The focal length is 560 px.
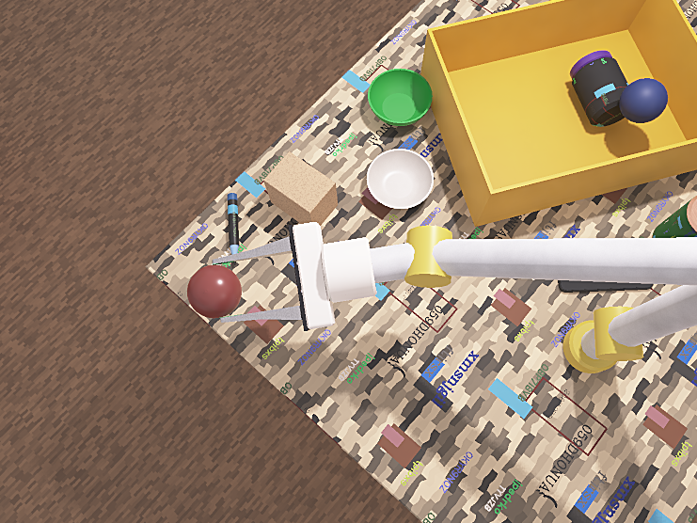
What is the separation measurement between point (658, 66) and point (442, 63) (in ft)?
1.33

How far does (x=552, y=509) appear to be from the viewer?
2.527ft

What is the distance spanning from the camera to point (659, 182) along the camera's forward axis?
3.051ft

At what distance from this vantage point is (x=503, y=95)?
3.244 feet

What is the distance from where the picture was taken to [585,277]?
1.835 ft

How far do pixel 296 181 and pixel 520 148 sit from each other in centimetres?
38.9

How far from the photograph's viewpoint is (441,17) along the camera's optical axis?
1.05m

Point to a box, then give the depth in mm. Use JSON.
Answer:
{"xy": [301, 190], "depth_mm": 850}

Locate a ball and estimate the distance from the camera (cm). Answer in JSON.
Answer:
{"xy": [213, 291], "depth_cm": 67.2}

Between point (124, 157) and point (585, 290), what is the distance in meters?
1.55

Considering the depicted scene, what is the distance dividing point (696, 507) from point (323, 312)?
585mm

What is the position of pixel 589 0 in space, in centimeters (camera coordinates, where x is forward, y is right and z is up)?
(92.5, 39.5, 42.8)

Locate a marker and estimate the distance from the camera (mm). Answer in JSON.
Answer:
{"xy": [233, 223], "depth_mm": 905}

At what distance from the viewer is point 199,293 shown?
0.67 meters

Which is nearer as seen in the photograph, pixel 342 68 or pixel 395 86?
pixel 395 86

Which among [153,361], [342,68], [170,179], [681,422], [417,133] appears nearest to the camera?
[681,422]

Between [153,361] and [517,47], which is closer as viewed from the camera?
[517,47]

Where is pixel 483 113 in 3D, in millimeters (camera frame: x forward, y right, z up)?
(978, 233, 257)

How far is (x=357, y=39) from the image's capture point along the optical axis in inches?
79.29

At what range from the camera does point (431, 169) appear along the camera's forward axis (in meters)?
0.91
